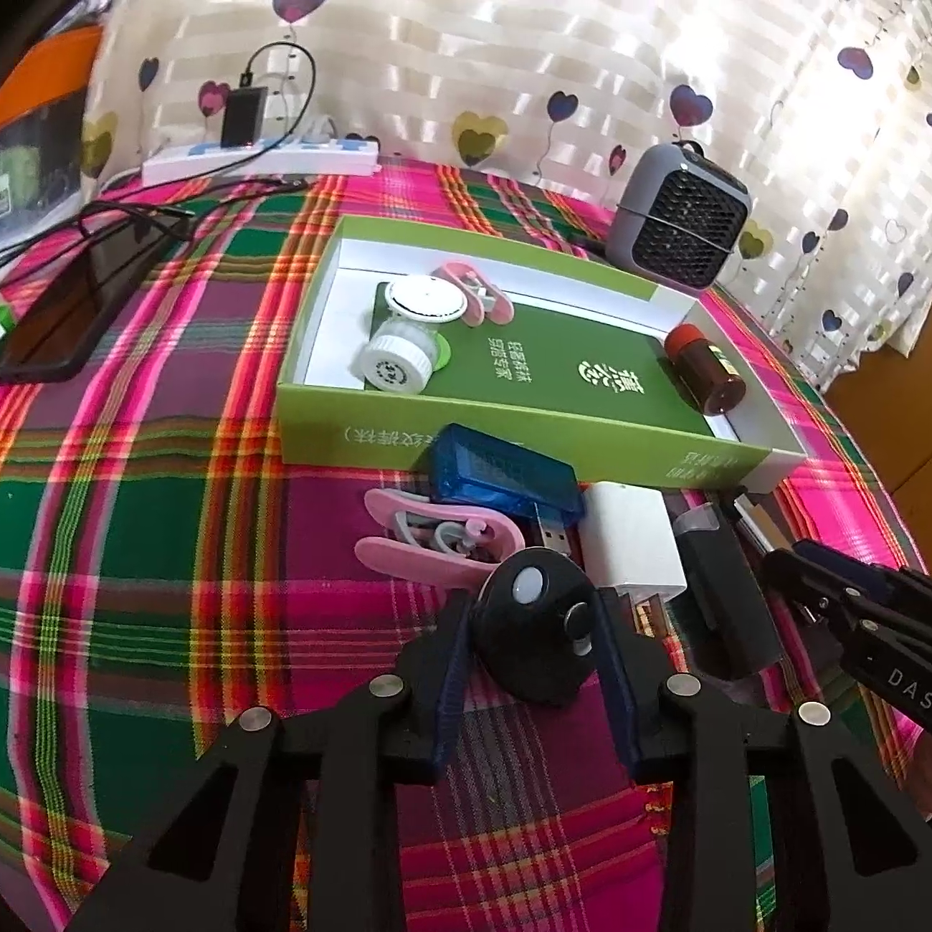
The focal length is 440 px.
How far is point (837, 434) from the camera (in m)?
0.34
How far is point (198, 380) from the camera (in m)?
0.14
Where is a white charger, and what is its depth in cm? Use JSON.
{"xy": [623, 532], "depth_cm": 14.3}
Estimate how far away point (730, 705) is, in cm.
6.9
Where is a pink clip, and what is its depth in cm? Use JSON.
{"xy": [487, 299], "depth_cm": 21.1}
